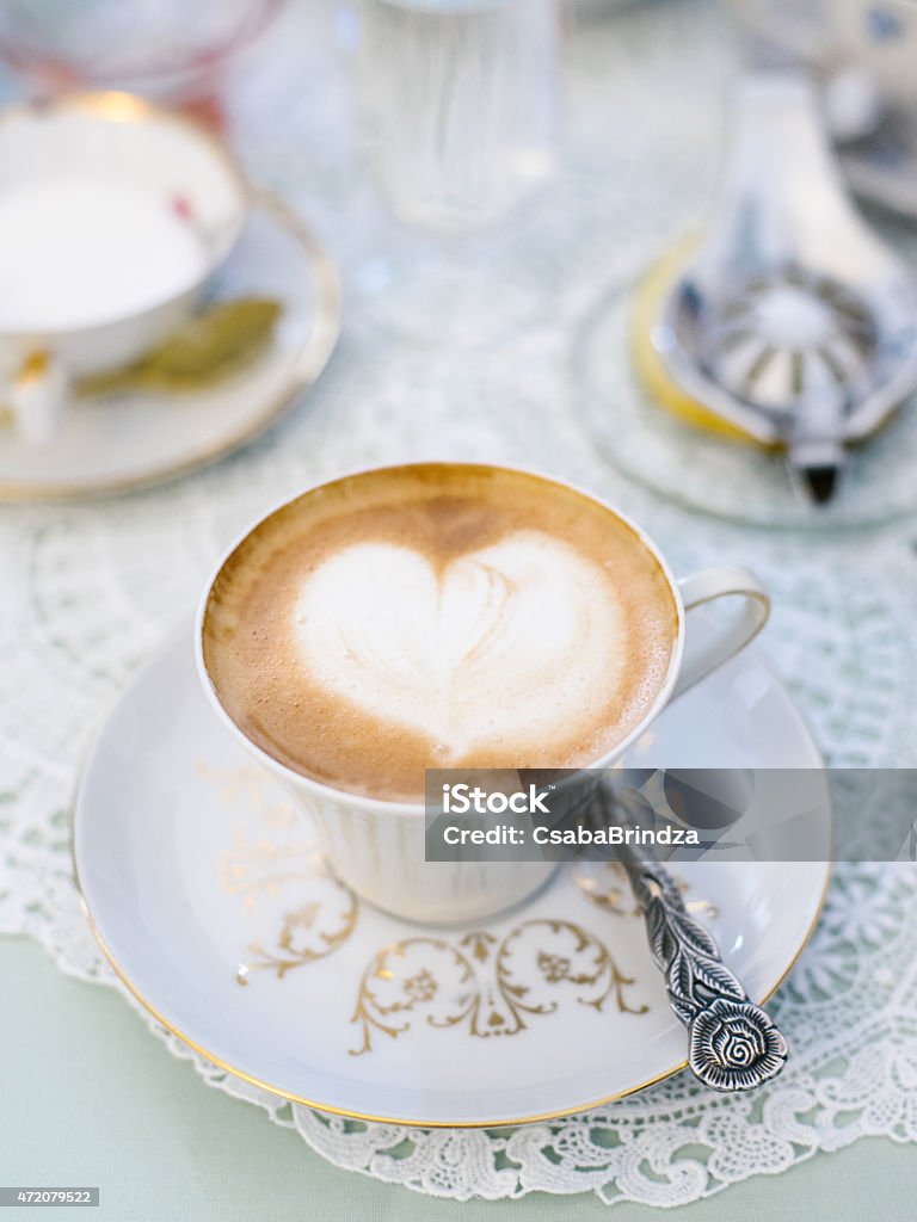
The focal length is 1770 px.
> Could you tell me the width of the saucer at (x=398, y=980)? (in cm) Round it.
14 cm.
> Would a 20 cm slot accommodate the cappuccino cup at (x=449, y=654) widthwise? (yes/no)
Yes.
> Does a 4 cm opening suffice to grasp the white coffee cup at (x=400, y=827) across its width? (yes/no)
No.
